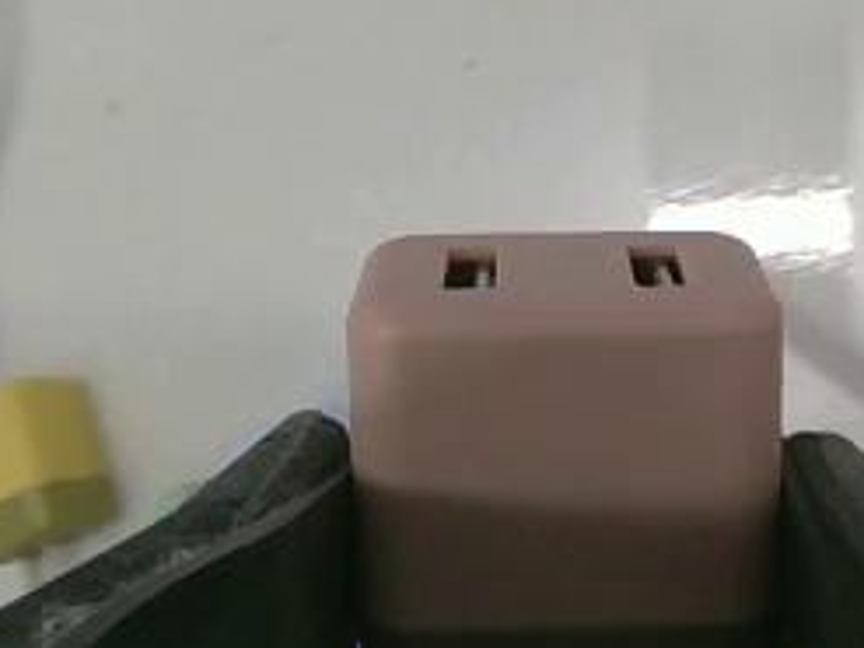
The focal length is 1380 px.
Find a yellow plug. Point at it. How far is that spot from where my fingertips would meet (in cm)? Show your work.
Where the fingertips would meet: at (569, 463), depth: about 14.9 cm
Yellow plug: at (22, 467), depth: about 37.1 cm
Forward = object depth - fingertip depth = 37.1 - 14.9 = 22.2 cm
Right of the fingertips: about -15.2 cm
Down from the fingertips: about 2.9 cm
Straight-line distance = sqrt(forward^2 + right^2 + down^2) = sqrt(22.2^2 + (-15.2)^2 + 2.9^2) = 27.1 cm
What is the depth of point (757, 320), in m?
0.12
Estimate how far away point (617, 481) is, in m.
0.12
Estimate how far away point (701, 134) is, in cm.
31.1
